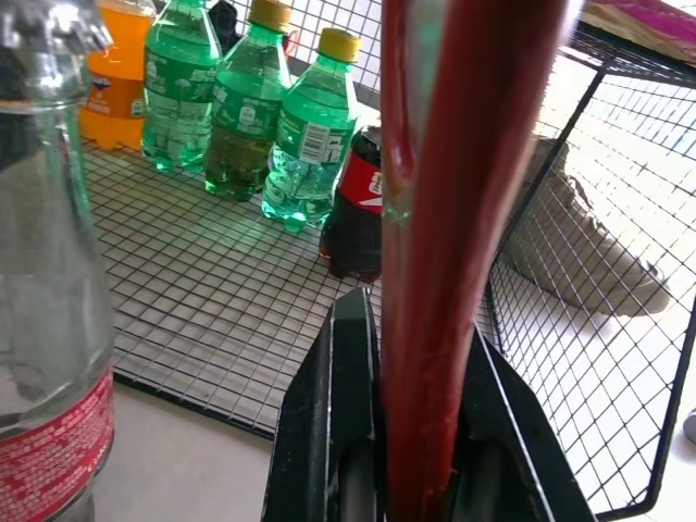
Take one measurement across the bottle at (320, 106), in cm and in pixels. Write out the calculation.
True span: about 15.7 cm
Edge pixels: (289, 231), (340, 29)
Span in the image = sqrt((340 - 289)^2 + (231 - 29)^2) = 208 px
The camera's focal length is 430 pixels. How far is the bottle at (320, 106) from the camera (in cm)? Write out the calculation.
Distance = focal length * true span / span in the image = 430 * 15.7 / 208 = 32.5 cm
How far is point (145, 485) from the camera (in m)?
0.174
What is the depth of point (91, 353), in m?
0.106
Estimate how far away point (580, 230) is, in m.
0.398
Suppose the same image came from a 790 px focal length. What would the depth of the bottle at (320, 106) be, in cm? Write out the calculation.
Distance = focal length * true span / span in the image = 790 * 15.7 / 208 = 59.6 cm
